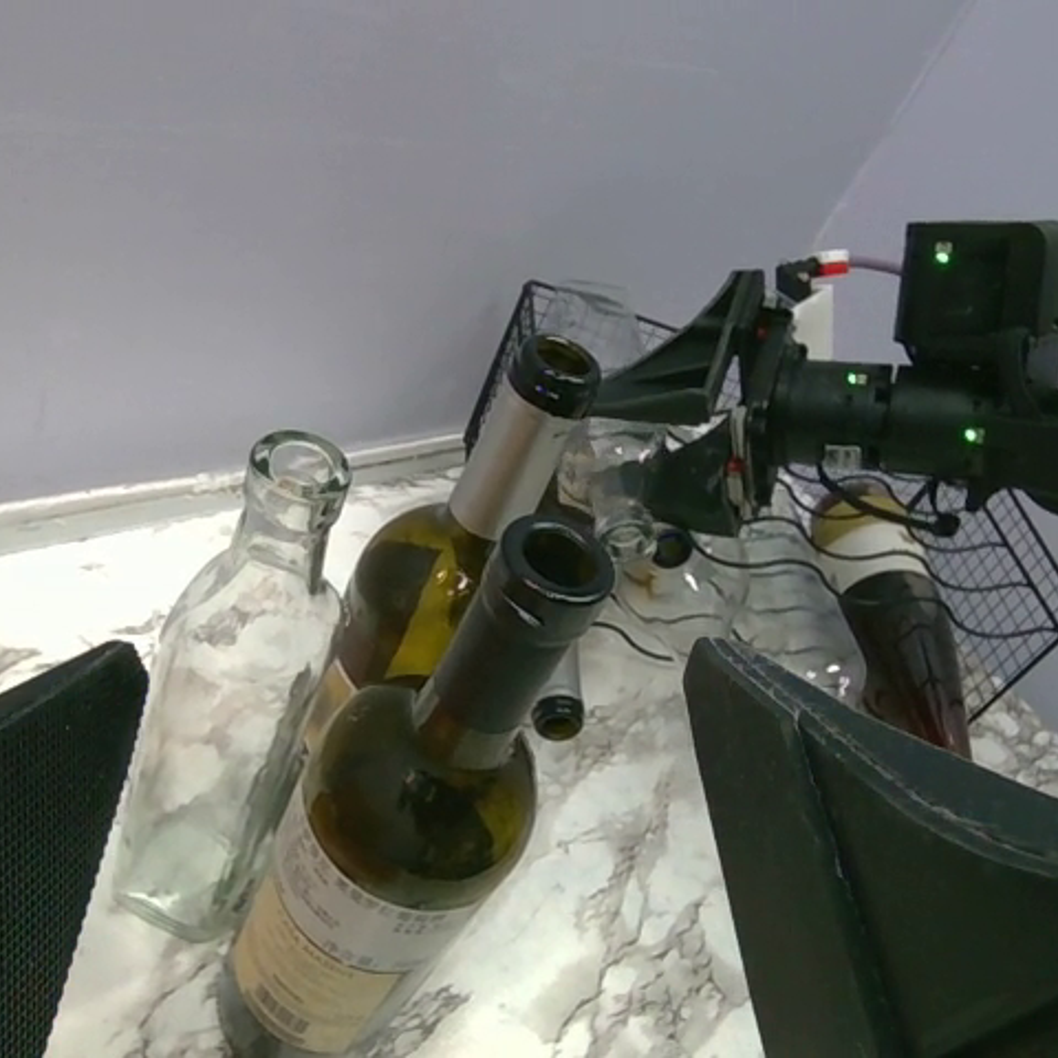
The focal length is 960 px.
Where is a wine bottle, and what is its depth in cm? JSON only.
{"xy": [893, 607], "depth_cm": 66.7}
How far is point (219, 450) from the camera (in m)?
0.63
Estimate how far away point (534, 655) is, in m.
0.23
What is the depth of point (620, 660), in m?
0.64
